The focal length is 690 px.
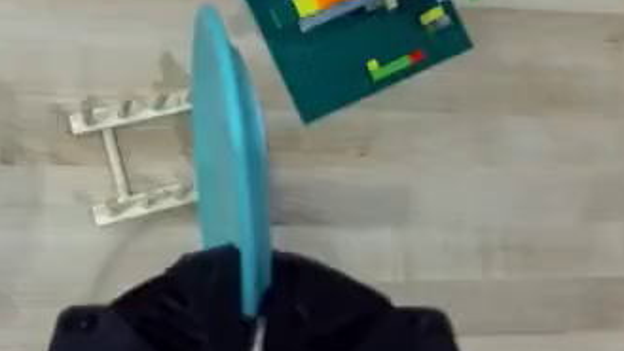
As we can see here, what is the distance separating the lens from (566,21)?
24.83 inches

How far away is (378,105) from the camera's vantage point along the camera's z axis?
22.51 inches

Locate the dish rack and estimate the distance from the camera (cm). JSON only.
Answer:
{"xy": [129, 160], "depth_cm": 51.0}

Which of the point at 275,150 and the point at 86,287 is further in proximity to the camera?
the point at 275,150

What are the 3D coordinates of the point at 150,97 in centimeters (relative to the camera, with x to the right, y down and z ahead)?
(-11.9, -5.7, 50.6)

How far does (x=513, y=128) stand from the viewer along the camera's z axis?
60.3 cm

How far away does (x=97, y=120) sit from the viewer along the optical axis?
49.5 centimetres

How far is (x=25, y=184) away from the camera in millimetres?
487

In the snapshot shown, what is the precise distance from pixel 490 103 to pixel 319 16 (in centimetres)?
18.5

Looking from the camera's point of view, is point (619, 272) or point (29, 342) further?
point (619, 272)

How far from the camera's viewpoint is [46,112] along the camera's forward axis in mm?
498

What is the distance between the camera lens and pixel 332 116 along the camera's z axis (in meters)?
0.559

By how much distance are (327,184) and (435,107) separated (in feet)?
0.374

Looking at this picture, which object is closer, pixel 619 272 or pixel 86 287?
pixel 86 287

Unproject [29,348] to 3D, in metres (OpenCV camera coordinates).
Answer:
(-0.202, 0.123, 0.473)

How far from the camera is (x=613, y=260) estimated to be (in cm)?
61.3

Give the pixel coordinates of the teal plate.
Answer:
[230,135]

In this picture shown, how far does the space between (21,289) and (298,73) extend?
265mm

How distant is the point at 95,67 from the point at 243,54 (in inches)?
4.48
